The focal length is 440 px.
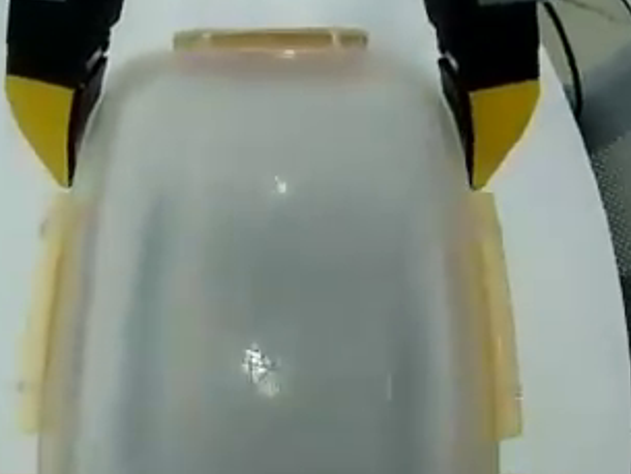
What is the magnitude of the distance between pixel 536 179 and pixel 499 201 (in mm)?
30

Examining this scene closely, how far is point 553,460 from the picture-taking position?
147 millimetres

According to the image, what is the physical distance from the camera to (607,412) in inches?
6.12

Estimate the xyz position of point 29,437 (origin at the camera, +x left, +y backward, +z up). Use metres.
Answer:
(0.115, -0.136, -0.079)

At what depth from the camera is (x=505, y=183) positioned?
19.8 centimetres

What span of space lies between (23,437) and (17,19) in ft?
0.51

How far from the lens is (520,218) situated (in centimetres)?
19.1

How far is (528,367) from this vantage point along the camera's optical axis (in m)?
0.16

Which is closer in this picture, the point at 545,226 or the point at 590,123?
the point at 545,226

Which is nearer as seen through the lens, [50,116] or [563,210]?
[50,116]

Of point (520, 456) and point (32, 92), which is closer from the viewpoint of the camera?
point (32, 92)

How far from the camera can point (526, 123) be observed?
0.362 feet

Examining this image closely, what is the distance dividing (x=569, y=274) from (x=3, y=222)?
27.1cm

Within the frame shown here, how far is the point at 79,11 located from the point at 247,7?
6.91 inches

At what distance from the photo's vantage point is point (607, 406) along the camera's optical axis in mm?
157

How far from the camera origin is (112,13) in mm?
93

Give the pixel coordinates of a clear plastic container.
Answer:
[265,379]

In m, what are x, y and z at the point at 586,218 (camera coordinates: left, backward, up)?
(-0.140, -0.195, 0.013)
